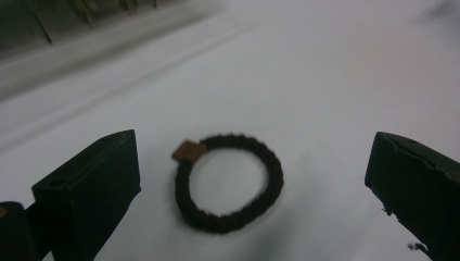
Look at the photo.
1. will need to grip the small brown tag at <190, 150>, how wide is it
1.6cm
2. How far away from the viewer does the small brown tag at <190, 150> sit?
(a) 10.1cm (b) 21.5cm (c) 14.8cm (d) 31.3cm
(c) 14.8cm
